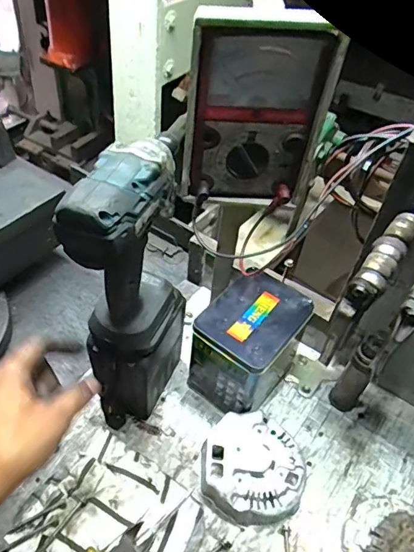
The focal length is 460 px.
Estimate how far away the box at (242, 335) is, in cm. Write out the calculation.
Edge pixels: (282, 283), (205, 399)
Actual span across the view: about 17.1 cm
Span in the image = sqrt((282 - 205)^2 + (399 - 283)^2) = 139 px
Distance = focal length * actual span / span in the image = 460 * 17.1 / 139 = 56.6 cm
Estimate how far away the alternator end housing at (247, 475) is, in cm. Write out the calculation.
Edge pixels: (255, 411), (254, 525)
Actual span across the view: about 12.5 cm
Span in the image = sqrt((255 - 254)^2 + (525 - 411)^2) = 114 px
Distance = focal length * actual span / span in the image = 460 * 12.5 / 114 = 50.4 cm
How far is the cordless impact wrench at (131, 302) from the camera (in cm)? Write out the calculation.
Edge pixels: (116, 143), (135, 419)
Actual span across the view: about 28.9 cm
Span in the image = sqrt((135 - 116)^2 + (419 - 143)^2) = 277 px
Distance = focal length * actual span / span in the image = 460 * 28.9 / 277 = 48.0 cm
